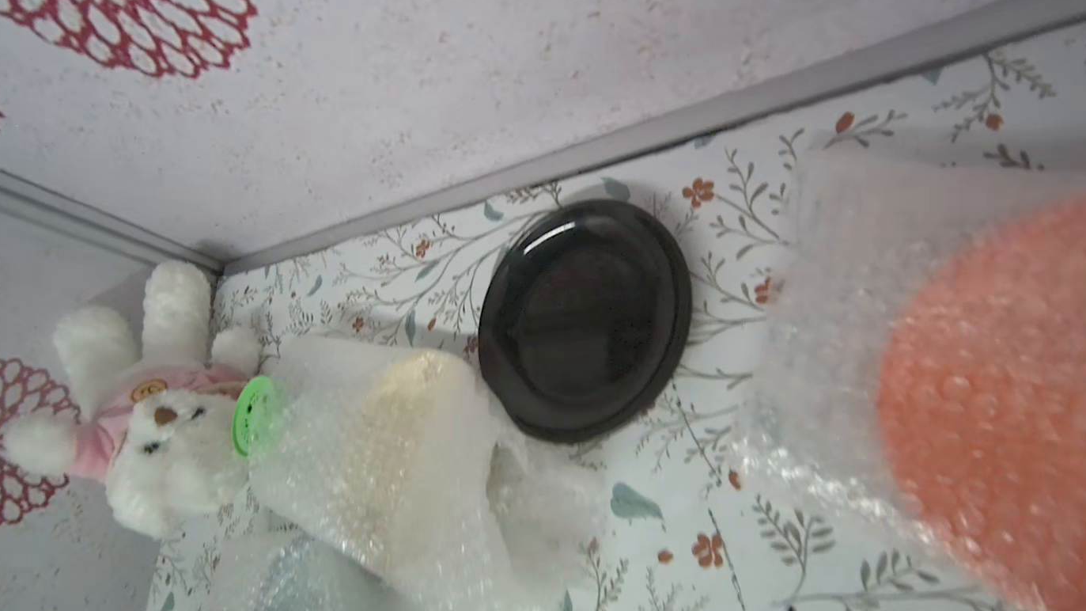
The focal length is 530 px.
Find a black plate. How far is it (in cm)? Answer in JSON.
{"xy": [589, 296], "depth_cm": 35.4}
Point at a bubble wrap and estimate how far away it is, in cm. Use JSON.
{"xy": [1012, 385], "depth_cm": 20.4}
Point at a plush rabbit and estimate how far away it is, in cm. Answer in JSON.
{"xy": [152, 438], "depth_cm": 47.2}
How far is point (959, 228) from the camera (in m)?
0.224
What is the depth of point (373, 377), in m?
0.422
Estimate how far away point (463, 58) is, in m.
0.361
